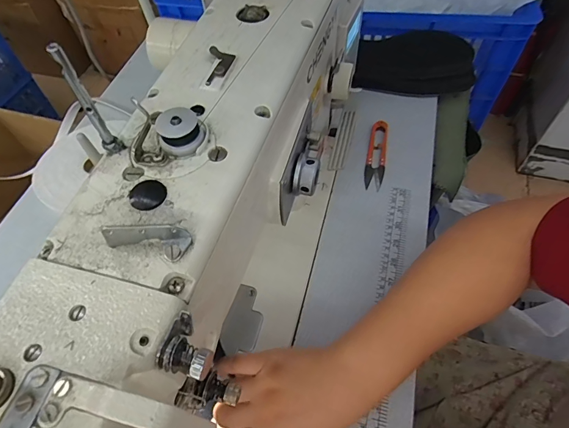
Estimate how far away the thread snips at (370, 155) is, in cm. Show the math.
Edge pixels: (377, 121), (367, 189)
Physical size ~ 9.7 cm
Size in pixels = sqrt((377 - 367)**2 + (189 - 121)**2) = 69 px
Focal length ~ 370 px
Depth = focal length * physical size / size in pixels = 370 * 9.7 / 69 = 52.0 cm
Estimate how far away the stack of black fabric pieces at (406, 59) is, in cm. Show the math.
Edge pixels: (355, 64), (473, 64)
Physical size ~ 19.2 cm
Size in pixels = 473 - 355 = 118 px
Depth = focal length * physical size / size in pixels = 370 * 19.2 / 118 = 60.2 cm
